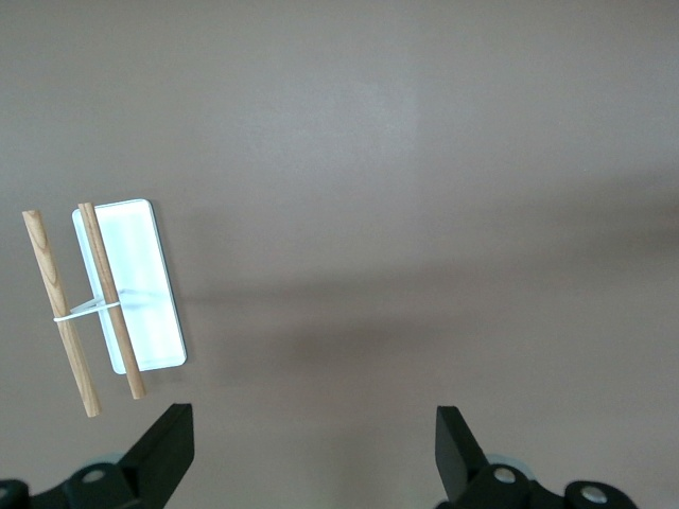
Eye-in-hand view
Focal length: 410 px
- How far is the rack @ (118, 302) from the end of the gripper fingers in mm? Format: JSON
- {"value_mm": 393}
